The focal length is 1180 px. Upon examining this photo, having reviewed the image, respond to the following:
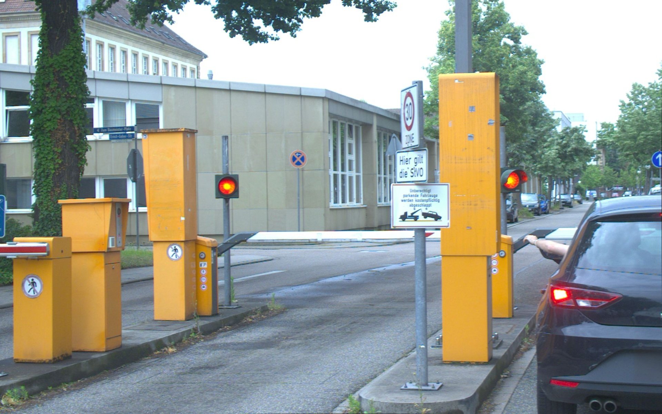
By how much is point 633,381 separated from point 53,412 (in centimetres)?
409

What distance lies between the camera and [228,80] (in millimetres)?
39665

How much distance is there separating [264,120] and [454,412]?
32.5 metres

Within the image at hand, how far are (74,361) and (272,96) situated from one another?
29997 mm

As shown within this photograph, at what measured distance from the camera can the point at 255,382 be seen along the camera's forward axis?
9.43 m

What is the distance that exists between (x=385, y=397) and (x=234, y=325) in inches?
214

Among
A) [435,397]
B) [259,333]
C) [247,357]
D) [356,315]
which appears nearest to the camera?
[435,397]

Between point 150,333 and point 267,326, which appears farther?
point 267,326

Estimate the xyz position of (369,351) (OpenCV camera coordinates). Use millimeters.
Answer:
(386, 1388, 11122)

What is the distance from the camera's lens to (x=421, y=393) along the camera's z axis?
7.50 m

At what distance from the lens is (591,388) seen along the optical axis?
6.61 m

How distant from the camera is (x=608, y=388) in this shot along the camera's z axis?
6.56m

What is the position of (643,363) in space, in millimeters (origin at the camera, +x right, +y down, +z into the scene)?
(1738, 880, 6522)

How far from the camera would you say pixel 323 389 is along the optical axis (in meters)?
8.89

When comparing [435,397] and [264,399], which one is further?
[264,399]

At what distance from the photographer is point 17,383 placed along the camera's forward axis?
871 cm

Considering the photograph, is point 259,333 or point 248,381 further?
point 259,333

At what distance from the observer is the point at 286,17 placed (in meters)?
26.5

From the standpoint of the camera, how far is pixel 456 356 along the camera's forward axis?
9.12 m

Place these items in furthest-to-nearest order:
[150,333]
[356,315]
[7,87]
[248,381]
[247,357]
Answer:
[7,87] → [356,315] → [150,333] → [247,357] → [248,381]

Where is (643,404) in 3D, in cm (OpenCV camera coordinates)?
(172, 109, 647)

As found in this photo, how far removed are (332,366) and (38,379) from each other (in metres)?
2.46

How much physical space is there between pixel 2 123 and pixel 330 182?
1390cm
